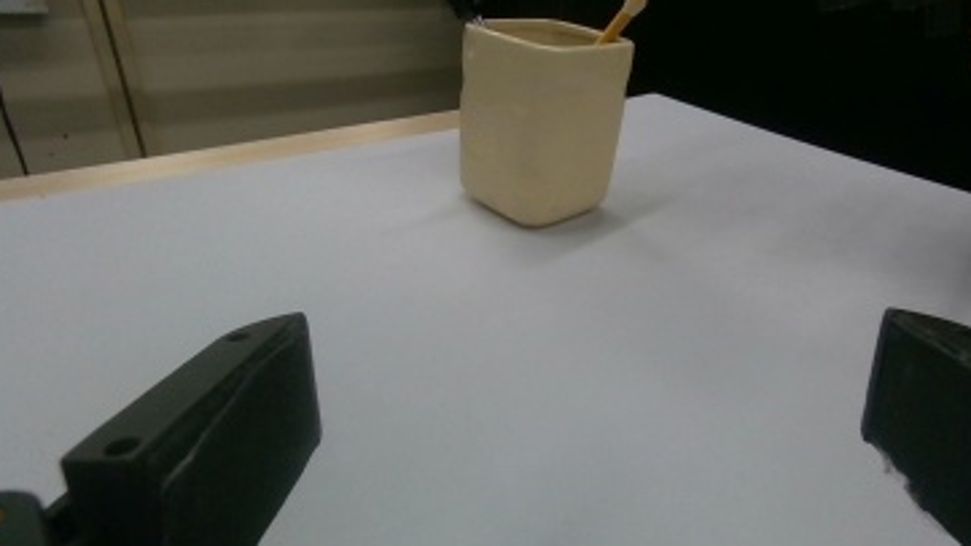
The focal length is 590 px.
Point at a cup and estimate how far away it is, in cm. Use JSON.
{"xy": [541, 76], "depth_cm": 31.5}
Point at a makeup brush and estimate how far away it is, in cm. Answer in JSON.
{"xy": [638, 1], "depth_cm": 34.4}
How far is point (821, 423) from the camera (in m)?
0.248
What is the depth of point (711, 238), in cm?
38.9
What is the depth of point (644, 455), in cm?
22.3
